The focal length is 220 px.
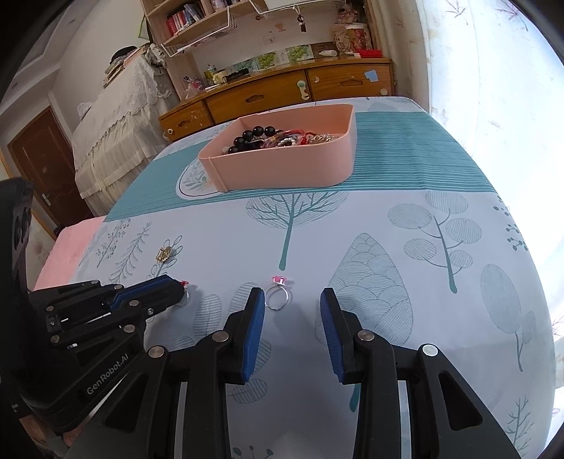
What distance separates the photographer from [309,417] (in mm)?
87

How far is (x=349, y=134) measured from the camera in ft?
0.560

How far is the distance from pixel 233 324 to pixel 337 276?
0.254 ft

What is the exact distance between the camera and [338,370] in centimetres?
6.6

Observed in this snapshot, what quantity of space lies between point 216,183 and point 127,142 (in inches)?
48.69

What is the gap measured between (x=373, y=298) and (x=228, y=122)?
524 mm

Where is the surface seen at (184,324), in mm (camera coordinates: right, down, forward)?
(-82, 62, 142)

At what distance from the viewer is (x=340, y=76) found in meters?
0.638

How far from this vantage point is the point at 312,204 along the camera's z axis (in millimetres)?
189

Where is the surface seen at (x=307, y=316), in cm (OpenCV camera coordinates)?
(1.0, 4.5, 12.6)

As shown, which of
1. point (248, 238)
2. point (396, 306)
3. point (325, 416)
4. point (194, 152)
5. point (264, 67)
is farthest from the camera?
point (264, 67)

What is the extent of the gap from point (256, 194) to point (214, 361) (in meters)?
0.183

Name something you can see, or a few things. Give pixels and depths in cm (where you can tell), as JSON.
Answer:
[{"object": "ring", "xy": [183, 298]}, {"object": "pink stone", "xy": [279, 297], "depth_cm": 14.0}]

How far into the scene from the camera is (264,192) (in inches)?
8.59

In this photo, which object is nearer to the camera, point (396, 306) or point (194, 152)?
point (396, 306)

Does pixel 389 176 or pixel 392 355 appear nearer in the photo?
pixel 392 355

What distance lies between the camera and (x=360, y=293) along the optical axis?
12.7 centimetres

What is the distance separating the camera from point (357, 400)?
0.087m
